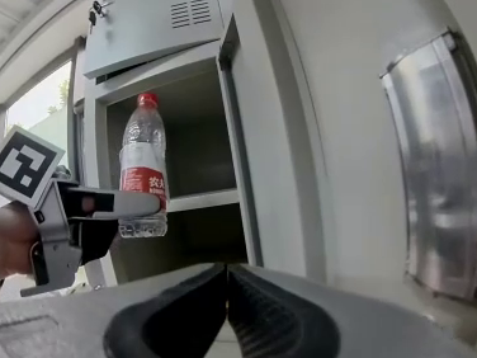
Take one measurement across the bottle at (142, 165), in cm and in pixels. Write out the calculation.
Physical size ≈ 6.0 cm
Edges: (121, 165), (165, 165)
Size in pixels = 165 - 121 = 44 px
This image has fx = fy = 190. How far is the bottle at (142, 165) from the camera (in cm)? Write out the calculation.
Depth = focal length * physical size / size in pixels = 190 * 6.0 / 44 = 25.9 cm
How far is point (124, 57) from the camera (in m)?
0.28
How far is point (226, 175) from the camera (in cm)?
66.3
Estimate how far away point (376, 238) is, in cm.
7.9
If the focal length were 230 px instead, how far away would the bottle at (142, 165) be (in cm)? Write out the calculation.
Depth = focal length * physical size / size in pixels = 230 * 6.0 / 44 = 31.4 cm
